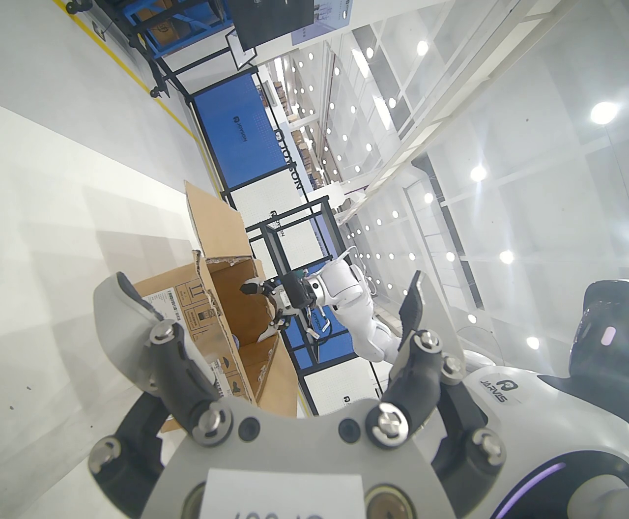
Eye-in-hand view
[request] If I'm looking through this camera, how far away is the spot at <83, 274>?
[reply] About 31.6 centimetres.
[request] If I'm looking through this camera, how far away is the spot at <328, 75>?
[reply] About 472.4 centimetres.
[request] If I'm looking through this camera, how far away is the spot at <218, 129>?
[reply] About 338.6 centimetres.
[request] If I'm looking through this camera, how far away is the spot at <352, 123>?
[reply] About 540.0 centimetres.
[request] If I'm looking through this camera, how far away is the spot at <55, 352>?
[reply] About 24.5 centimetres.
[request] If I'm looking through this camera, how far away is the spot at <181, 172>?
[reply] About 235.4 centimetres.
